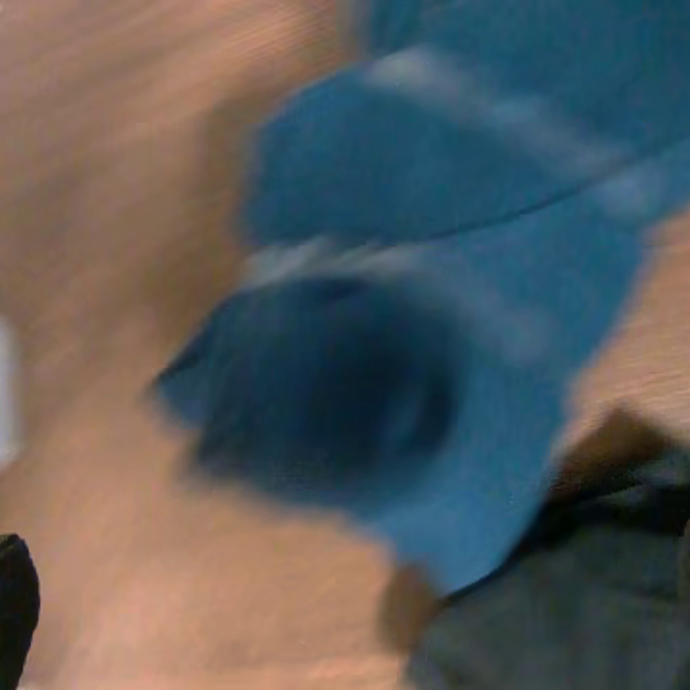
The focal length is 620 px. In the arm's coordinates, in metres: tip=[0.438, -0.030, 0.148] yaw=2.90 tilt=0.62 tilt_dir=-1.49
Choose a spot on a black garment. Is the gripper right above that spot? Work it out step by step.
Black garment: pixel (572, 621)
Where the gripper would land: (416, 491)
Offset right in the picture ≈ 0.051 m
Offset up in the picture ≈ -0.037 m
Picture right, in the arm's axes = (cos(yaw), sin(yaw)) = (cos(2.90), sin(2.90)) = (-0.971, 0.239)
Picture up, in the arm's axes = (-sin(yaw), cos(yaw)) = (-0.239, -0.971)
Move = offset right · picture right + offset up · picture up = 0.051 · (-0.971, 0.239) + (-0.037) · (-0.239, -0.971) = (-0.041, 0.048) m
New position = tip + move = (0.438, -0.030) + (-0.041, 0.048) = (0.397, 0.018) m
Length of the move = √((-0.041)² + 0.048²) = 0.063 m
Lined up (within 0.02 m)? 0.063 ≥ 0.02, so no
